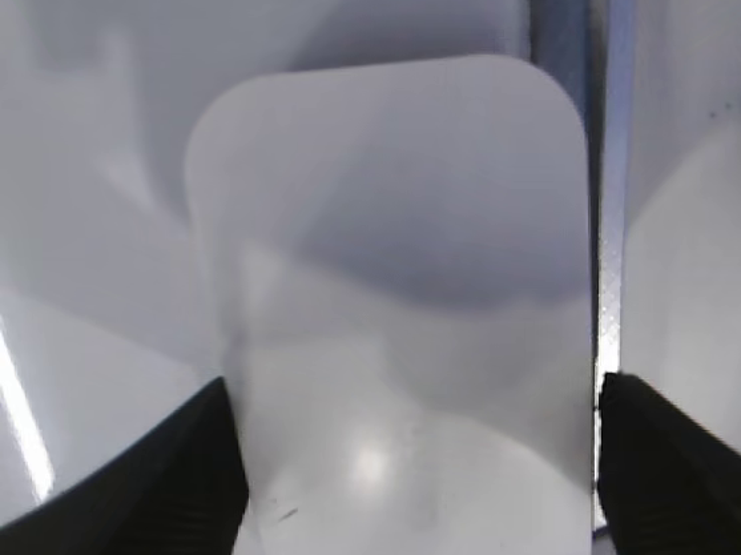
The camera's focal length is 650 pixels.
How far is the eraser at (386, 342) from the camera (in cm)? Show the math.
True size ≈ 6.2 cm
Edges: (227, 348), (590, 336)
Size in the image = √((590 − 227)² + (348 − 336)²) = 363 px
Depth = focal length × true size ÷ size in the image = 650 × 6.2 ÷ 363 = 11.1 cm
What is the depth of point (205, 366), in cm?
14.7
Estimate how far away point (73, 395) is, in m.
0.15
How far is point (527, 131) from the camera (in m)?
0.10
